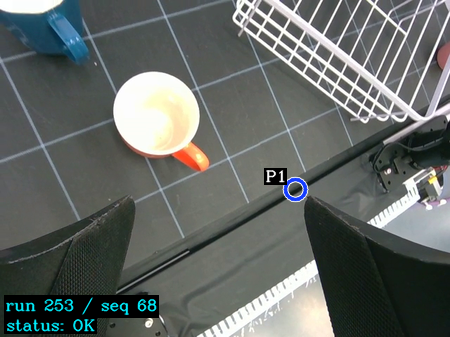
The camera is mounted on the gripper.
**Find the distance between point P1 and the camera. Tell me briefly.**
It's about 17.1 inches away.

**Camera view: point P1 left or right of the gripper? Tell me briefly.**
That's right.

